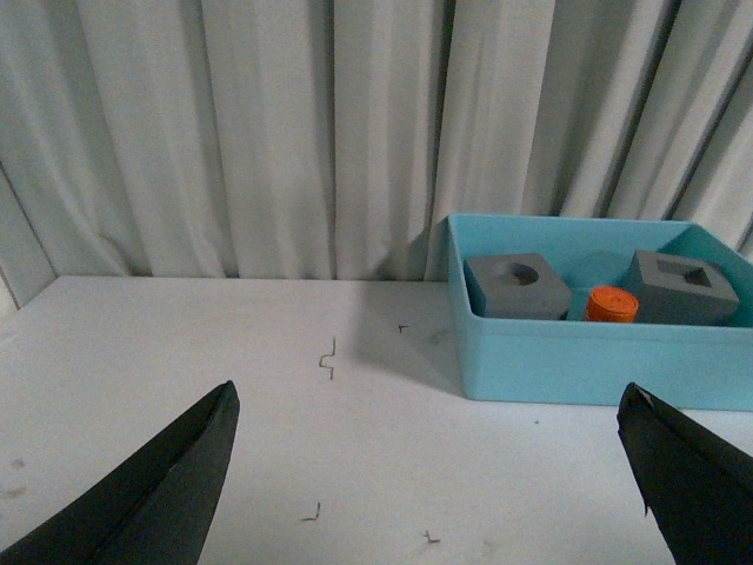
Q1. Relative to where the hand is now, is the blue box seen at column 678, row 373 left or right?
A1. right

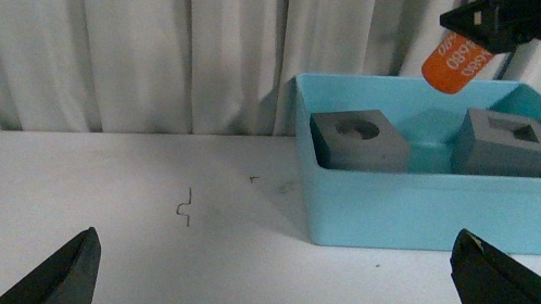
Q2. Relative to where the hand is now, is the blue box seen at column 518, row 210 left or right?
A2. right

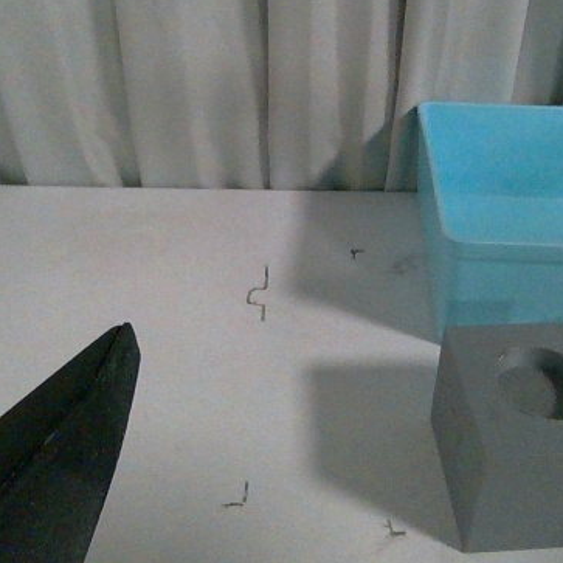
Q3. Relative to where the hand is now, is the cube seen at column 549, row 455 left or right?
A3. right

